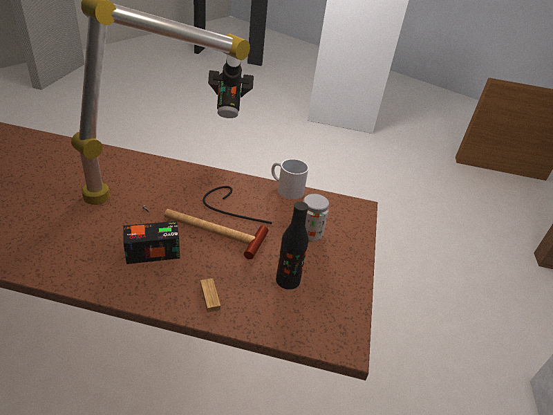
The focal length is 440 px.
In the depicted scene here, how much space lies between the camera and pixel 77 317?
69.56 inches

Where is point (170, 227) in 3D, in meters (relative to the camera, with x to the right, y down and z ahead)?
(-0.259, 0.050, 1.069)

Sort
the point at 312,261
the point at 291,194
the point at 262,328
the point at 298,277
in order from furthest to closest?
the point at 291,194
the point at 312,261
the point at 298,277
the point at 262,328

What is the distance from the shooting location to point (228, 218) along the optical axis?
1.226m

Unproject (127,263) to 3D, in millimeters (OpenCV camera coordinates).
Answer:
(-358, 135, 1053)

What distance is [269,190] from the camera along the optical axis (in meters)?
1.353

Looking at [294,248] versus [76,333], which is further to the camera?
[76,333]

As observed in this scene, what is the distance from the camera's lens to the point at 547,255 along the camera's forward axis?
7.397 ft

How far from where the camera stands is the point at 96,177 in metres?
1.177

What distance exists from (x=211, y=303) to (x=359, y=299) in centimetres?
34.9

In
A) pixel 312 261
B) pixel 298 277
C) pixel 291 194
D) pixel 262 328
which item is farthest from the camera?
pixel 291 194

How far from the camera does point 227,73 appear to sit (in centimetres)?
128.0

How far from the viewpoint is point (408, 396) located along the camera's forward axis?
1647mm

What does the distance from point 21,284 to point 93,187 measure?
1.051 ft

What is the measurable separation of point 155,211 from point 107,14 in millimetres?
504

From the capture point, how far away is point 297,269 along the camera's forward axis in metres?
1.008

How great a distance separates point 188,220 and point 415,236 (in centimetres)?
157.8

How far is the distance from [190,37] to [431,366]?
1.510 metres

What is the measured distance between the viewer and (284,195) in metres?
1.328

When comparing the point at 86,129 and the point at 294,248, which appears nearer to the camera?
the point at 294,248

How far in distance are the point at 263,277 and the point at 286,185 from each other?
1.110 ft

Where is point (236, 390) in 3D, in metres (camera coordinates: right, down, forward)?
(-0.147, 0.666, 1.595)

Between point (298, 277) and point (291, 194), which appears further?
point (291, 194)
